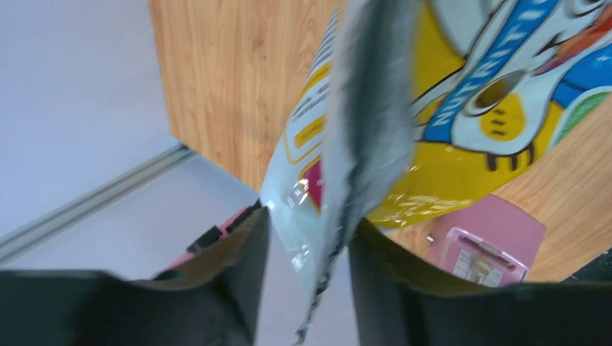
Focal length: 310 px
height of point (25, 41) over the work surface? 18.3 cm.
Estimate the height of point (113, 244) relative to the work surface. 22.6 cm.
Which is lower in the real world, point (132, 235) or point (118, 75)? Point (118, 75).
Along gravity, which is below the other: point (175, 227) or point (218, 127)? Point (218, 127).
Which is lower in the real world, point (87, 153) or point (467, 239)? Point (467, 239).
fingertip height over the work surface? 24.2 cm.
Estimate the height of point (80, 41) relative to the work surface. 11.9 cm.
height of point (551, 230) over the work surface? 0.0 cm.
